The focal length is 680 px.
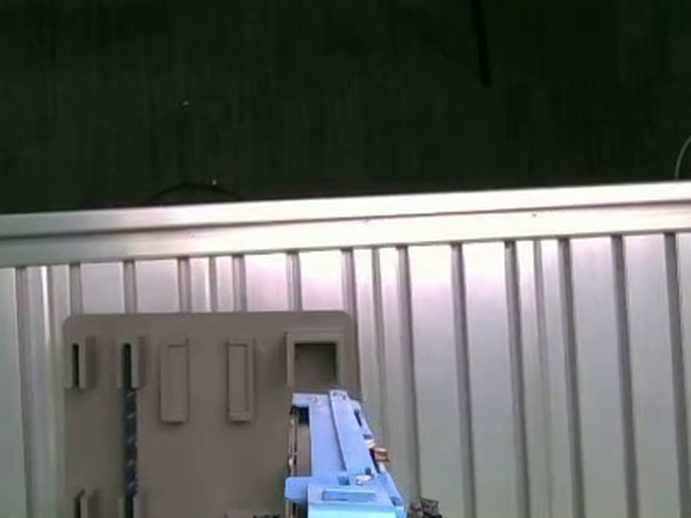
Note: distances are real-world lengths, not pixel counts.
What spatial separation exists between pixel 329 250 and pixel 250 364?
3.93 inches

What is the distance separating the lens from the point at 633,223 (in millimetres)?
511

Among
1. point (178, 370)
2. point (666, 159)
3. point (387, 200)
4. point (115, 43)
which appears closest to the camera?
point (178, 370)

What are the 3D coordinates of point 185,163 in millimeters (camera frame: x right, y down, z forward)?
(-311, -186, 1297)

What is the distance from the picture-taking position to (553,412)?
1.653ft

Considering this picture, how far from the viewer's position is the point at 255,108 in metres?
1.31

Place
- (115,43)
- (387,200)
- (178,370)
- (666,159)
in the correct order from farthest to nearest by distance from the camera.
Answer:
1. (666,159)
2. (115,43)
3. (387,200)
4. (178,370)

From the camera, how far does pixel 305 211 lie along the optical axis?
491 mm

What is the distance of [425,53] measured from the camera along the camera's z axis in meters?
1.34

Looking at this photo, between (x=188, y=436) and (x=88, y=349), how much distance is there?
94 millimetres

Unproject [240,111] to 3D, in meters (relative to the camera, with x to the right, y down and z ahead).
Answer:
(-0.206, -0.286, 1.307)

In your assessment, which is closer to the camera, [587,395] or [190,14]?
[587,395]

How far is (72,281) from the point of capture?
47.8cm

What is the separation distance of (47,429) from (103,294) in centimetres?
10.6

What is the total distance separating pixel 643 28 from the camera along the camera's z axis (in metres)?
1.38

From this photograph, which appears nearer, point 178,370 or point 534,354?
point 178,370

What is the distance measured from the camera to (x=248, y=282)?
488 millimetres

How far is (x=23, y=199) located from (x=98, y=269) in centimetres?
91.9

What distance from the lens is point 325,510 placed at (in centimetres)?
13.0

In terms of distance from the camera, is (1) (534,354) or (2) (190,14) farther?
(2) (190,14)

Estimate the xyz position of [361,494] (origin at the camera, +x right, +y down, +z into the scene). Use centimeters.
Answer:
(0.3, 5.0, 14.2)

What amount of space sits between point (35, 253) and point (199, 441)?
180mm

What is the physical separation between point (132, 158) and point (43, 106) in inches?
7.94
